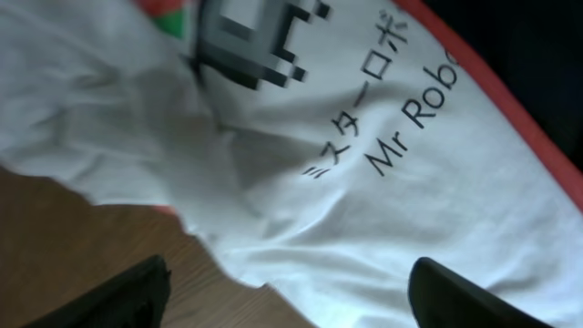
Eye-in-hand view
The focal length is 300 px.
the T-shirt at (346,128) distance from fingertips ... 9 cm
